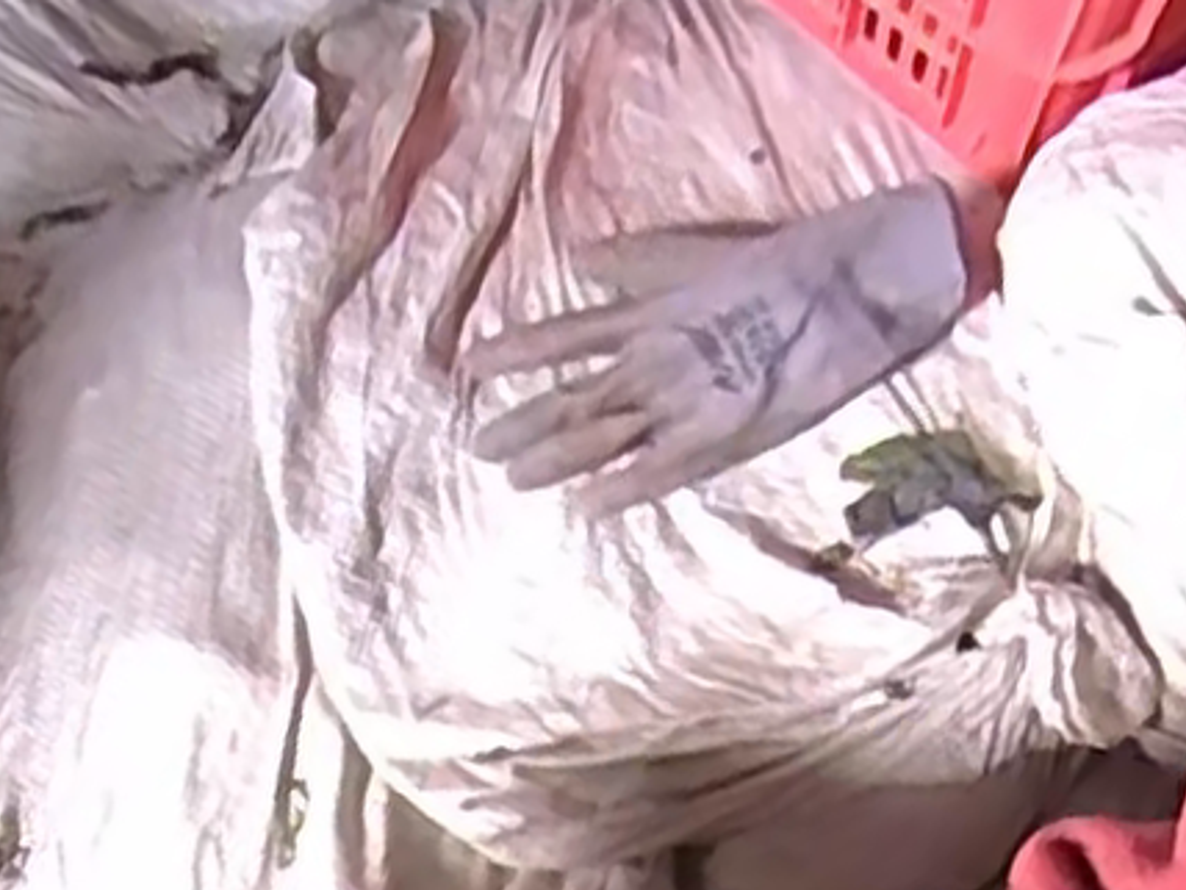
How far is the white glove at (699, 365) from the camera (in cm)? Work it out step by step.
Edges: (476, 433), (995, 229)
Real size ≈ 24.9 cm
Apparent size = √((995 - 476)² + (433 - 229)²) = 558 px
Focal length ≈ 1840 px
Distance = focal length · real size / apparent size = 1840 · 24.9 / 558 = 82.1 cm
